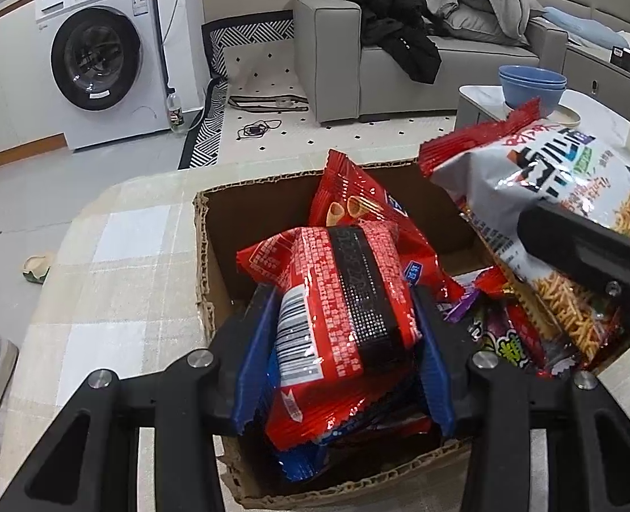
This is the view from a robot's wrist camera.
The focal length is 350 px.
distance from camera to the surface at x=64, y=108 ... 4ft.
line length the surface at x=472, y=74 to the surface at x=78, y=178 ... 6ft.
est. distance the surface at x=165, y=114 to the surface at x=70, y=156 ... 2ft.
